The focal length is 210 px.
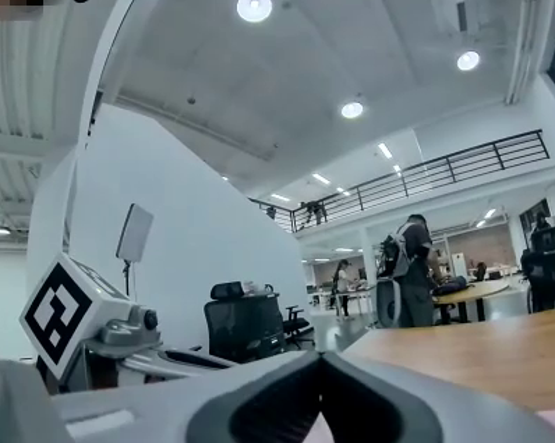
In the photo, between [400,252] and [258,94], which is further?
[258,94]

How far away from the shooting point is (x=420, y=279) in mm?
1446

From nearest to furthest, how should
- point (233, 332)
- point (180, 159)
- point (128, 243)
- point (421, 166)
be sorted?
1. point (128, 243)
2. point (233, 332)
3. point (180, 159)
4. point (421, 166)

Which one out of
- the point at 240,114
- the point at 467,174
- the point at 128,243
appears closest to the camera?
the point at 128,243

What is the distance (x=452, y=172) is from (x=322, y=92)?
13.427 ft

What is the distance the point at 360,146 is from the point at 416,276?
5.808 m

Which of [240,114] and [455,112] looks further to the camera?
[240,114]

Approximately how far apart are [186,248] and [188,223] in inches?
14.54

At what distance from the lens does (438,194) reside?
4216 mm

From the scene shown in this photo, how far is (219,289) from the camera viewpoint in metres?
2.134

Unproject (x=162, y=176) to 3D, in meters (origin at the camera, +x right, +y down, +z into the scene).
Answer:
(-1.620, -0.651, 2.890)

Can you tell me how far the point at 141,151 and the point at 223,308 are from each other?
7.757 feet

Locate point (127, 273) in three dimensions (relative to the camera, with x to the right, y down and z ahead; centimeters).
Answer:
(-115.1, 35.8, 145.5)

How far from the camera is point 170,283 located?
98.77 inches

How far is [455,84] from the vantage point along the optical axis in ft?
12.905

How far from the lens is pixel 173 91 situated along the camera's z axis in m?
5.102

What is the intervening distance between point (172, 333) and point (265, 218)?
8.984 ft

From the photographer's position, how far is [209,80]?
4971 mm

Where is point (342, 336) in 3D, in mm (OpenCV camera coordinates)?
(1148, 2133, 3397)

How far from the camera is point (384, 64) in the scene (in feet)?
14.340

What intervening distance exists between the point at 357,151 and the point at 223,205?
5.094 m

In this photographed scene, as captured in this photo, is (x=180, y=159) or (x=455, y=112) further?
(x=455, y=112)

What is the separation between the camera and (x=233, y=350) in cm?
180.8
